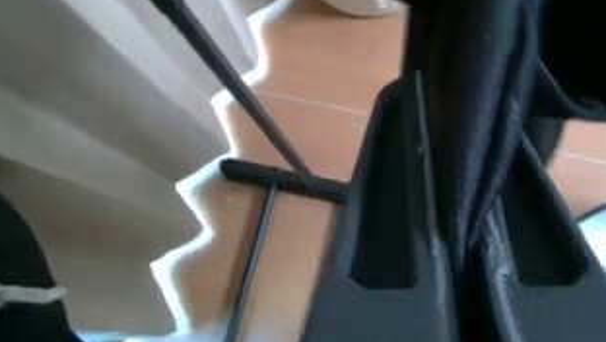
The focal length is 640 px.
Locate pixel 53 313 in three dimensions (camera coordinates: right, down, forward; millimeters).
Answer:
(-174, 99, 477)

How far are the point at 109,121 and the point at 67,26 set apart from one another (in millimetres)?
234

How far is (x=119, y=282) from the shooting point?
1.183 meters

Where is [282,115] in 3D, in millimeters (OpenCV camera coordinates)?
(-42, -124, 1386)

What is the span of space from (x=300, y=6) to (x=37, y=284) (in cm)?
106.5

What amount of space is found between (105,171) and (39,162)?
0.169 metres

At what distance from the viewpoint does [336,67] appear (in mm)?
1387

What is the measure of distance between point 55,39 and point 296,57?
0.701 metres

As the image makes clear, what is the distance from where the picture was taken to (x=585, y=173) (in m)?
1.201

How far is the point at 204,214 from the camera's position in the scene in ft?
4.444

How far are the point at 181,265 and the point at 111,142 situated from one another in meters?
0.379

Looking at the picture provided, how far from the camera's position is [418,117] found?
0.109 m

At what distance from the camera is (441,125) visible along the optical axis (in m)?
0.106

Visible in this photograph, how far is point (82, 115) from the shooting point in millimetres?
930

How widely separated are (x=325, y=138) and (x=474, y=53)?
4.074 ft

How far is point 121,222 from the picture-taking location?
1076 millimetres

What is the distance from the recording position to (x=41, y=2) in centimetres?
72.8

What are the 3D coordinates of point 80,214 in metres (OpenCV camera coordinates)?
(-0.318, 0.061, 0.967)
